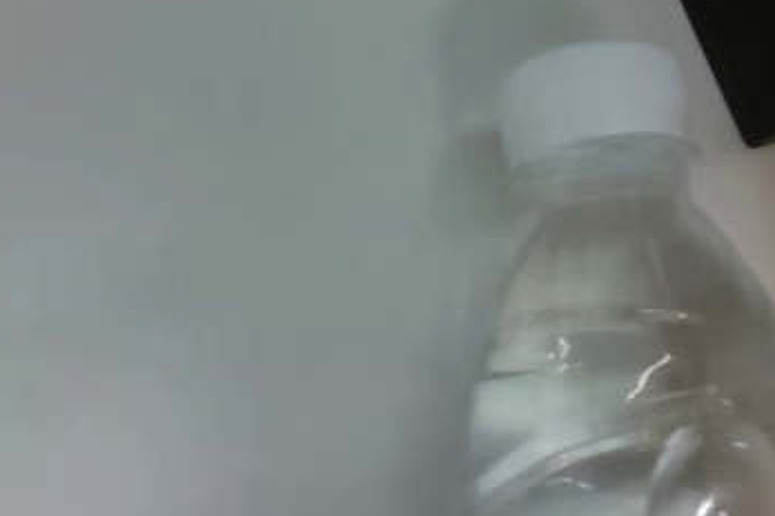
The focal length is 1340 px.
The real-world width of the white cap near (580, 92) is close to 1.6 cm.
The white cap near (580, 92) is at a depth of 22.3 cm.
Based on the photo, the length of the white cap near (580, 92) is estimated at 3.1 cm.
